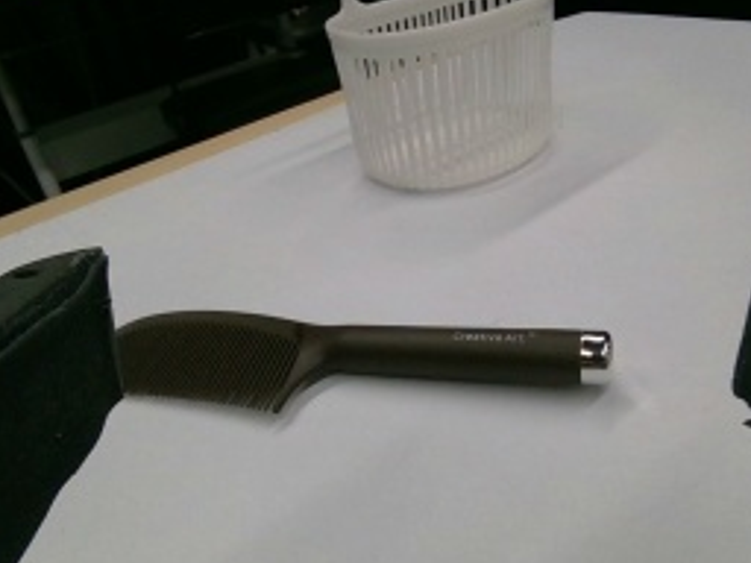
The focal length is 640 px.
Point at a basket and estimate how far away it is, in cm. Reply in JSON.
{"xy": [438, 48], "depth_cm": 31.7}
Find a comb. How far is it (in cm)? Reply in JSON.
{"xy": [233, 359], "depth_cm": 25.5}
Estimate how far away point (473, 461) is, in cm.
20.5
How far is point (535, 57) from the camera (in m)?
0.353
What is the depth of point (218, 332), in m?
0.270
